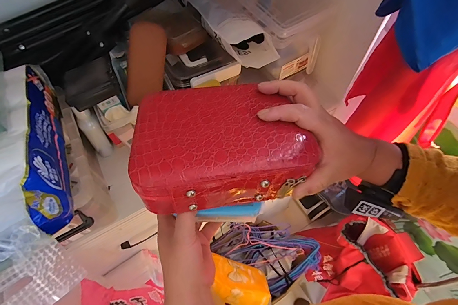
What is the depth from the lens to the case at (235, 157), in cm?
29.0
